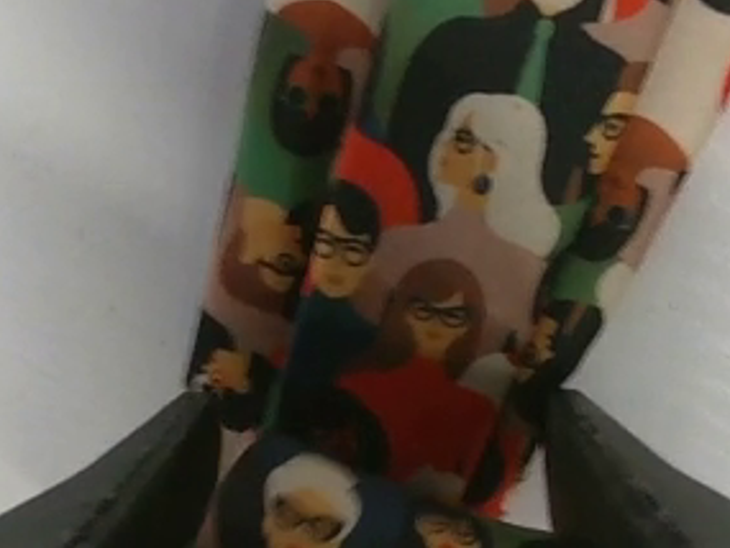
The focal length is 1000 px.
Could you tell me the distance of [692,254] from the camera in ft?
0.459

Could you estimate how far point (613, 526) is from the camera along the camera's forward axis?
0.358ft

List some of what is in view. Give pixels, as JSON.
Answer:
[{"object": "tie", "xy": [459, 185]}]

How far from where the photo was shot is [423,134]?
124 mm

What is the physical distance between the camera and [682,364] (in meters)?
0.147

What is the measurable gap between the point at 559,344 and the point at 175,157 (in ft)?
0.213

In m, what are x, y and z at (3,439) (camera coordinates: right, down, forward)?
(-0.068, 0.031, 0.188)

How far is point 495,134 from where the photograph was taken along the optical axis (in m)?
0.122

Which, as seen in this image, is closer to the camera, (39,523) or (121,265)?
(39,523)

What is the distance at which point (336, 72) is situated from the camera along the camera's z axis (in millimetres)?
134

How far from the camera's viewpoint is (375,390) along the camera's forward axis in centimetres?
13.8

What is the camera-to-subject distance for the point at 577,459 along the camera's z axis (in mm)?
124

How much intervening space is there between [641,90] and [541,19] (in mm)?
17

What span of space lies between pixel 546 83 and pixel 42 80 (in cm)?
8.1

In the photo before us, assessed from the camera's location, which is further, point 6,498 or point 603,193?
point 6,498

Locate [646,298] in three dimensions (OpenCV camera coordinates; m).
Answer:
(0.041, 0.004, 0.144)

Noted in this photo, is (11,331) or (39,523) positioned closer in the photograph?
(39,523)

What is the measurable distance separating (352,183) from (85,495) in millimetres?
51
